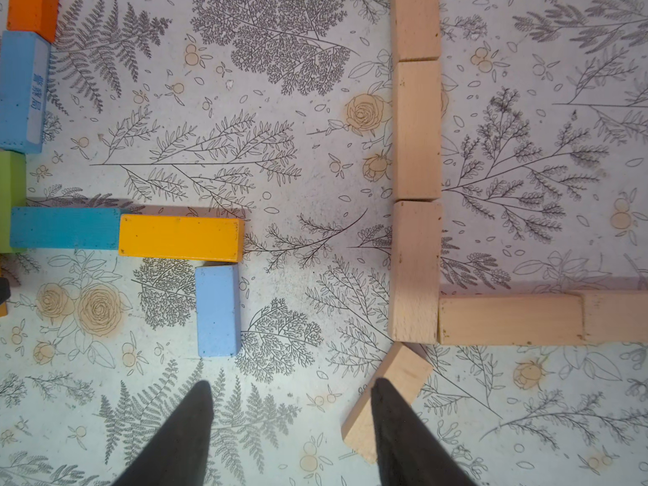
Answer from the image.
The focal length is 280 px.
The plain blocks at 416,129 sits 204 millimetres from the camera.
The distance between the lens and the light blue block at 18,89 is 192 millimetres.
The camera sees point 187,356 at a depth of 211 millimetres.
Along the camera's viewing axis, point 211,358 is 212 millimetres out.
In this image, the depth of point 101,295 is roughly 208 millimetres.
In the real scene, the plain blocks at 416,129 and the light blue block at 18,89 are separated by 305 millimetres, point to point.
